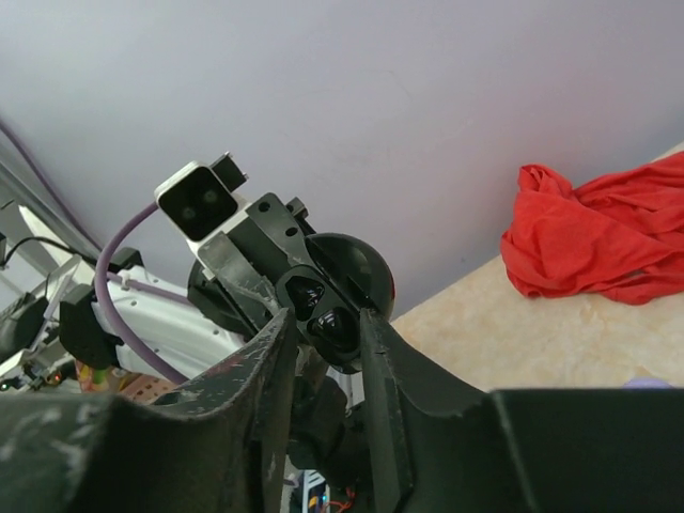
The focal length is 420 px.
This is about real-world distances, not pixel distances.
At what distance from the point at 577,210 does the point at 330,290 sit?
19.24 inches

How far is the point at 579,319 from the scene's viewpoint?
49.3cm

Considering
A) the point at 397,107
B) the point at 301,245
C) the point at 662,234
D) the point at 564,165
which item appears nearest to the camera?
the point at 301,245

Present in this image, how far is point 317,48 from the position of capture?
596mm

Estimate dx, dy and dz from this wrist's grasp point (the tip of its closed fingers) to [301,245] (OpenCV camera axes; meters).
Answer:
(-0.018, -0.028, 0.075)

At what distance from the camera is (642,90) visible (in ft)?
2.08

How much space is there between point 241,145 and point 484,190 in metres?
0.40

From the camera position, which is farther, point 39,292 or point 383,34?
point 39,292

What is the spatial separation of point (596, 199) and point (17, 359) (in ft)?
2.67

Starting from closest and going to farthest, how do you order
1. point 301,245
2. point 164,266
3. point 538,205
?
point 301,245 → point 538,205 → point 164,266

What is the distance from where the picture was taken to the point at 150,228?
71.2 centimetres

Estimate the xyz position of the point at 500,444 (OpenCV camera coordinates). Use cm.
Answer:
(1.4, 1.6, 3.6)

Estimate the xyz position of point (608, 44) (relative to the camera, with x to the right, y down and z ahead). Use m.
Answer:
(0.392, -0.317, 0.608)

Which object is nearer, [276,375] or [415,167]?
[276,375]

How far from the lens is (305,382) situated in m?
0.36

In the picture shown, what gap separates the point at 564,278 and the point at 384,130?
1.093ft

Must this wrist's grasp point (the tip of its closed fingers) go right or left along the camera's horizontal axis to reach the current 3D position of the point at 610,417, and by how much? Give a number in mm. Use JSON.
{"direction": "right", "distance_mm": 25}

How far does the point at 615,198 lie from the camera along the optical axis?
1.795ft

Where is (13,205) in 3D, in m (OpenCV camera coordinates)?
(-0.535, -0.088, 0.674)

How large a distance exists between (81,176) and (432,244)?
58.4cm

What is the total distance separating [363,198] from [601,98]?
395mm

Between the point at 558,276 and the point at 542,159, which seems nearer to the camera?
the point at 558,276

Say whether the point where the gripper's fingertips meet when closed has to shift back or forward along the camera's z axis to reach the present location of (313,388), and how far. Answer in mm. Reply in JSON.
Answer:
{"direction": "forward", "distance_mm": 229}

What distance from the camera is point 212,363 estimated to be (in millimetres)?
423

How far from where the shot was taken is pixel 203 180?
27.3 centimetres

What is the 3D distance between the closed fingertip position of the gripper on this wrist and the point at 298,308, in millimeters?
21

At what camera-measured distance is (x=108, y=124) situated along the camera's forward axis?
0.63 metres
